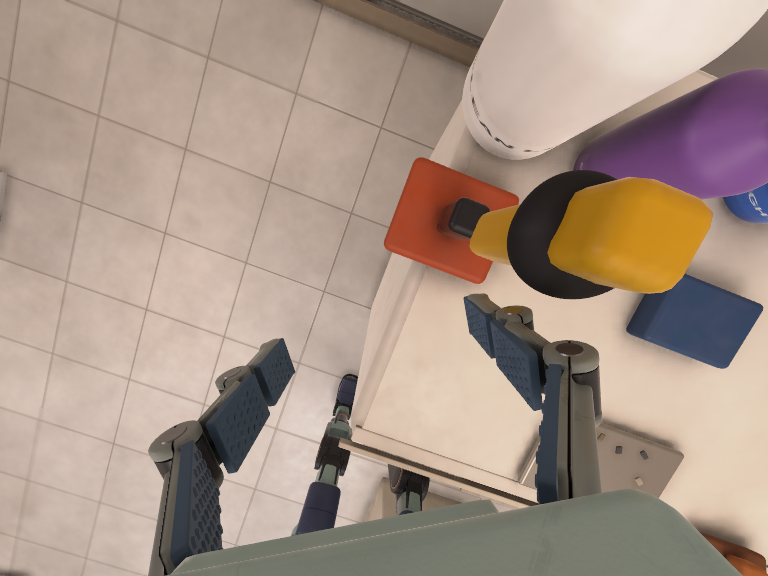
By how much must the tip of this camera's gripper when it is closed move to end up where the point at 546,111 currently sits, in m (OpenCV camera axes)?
(0.146, -0.186, 0.086)

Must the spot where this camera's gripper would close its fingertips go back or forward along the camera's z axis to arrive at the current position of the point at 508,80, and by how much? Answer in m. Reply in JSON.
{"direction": "forward", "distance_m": 0.090}

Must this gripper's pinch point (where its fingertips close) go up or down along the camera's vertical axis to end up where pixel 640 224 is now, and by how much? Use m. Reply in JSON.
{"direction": "up", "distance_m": 0.049}

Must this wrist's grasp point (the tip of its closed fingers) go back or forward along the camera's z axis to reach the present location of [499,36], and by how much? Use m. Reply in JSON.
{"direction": "forward", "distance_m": 0.083}

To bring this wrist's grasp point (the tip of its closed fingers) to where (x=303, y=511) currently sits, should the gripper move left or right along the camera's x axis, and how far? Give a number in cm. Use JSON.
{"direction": "left", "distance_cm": 18.8}

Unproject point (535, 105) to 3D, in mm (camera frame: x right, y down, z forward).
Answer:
(133, -160, 254)

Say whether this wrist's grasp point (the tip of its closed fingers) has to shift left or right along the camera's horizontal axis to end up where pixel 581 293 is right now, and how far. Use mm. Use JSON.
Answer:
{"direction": "right", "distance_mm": 79}

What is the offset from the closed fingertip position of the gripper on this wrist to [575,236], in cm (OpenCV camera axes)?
(6.4, -4.8, -7.8)

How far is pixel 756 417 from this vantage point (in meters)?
0.45

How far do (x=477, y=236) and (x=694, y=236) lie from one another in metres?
0.11

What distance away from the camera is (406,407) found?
45.0 centimetres

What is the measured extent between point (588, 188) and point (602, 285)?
3.5 cm

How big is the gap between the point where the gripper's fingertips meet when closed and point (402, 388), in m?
0.30

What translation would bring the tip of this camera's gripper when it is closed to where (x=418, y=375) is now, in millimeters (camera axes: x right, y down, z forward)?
(57, 101, 274)

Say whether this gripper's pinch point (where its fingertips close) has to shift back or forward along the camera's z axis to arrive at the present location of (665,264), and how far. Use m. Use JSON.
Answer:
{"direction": "back", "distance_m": 0.089}

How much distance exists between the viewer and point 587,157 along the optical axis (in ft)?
1.18

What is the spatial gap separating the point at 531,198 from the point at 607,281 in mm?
40

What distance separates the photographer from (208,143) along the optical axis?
1.18 m

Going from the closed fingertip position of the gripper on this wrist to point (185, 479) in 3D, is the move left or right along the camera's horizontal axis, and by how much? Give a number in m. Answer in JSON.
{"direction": "left", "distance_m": 0.052}

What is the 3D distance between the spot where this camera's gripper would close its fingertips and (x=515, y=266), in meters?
0.09
